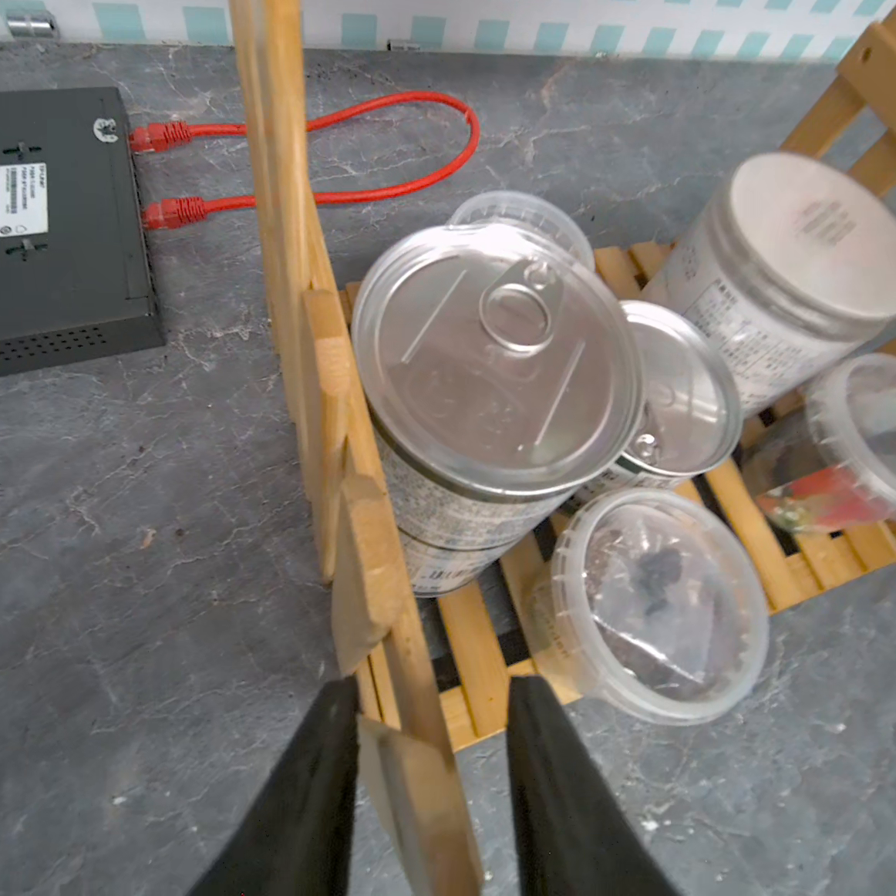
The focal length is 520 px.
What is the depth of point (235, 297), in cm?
28.5
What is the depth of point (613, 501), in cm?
18.3
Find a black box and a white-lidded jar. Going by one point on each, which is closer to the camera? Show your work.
Black box: pixel (28, 290), depth ≈ 23.7 cm
White-lidded jar: pixel (789, 274), depth ≈ 19.3 cm
Comparison: 19.3 < 23.7
Closer: white-lidded jar
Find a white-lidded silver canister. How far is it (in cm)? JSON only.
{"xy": [496, 354], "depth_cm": 13.2}
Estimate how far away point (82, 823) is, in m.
0.18
